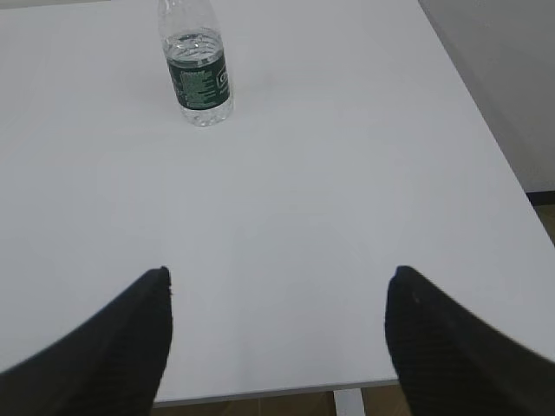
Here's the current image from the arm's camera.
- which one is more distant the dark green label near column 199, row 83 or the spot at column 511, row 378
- I'd go with the dark green label near column 199, row 83.
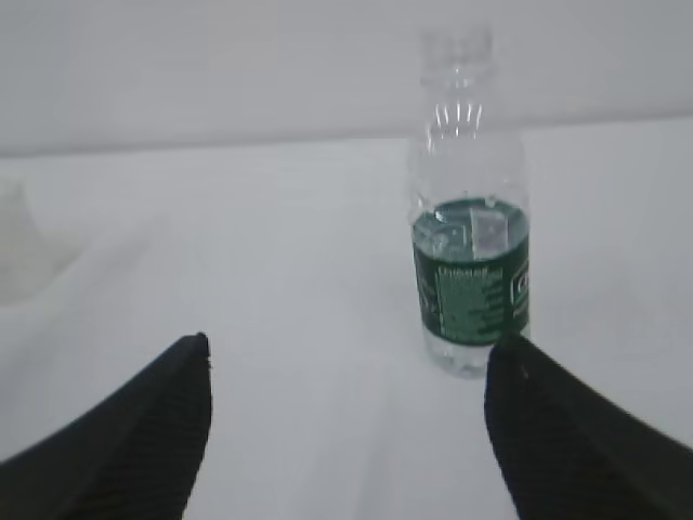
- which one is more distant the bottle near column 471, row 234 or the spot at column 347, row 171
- I'd go with the spot at column 347, row 171.
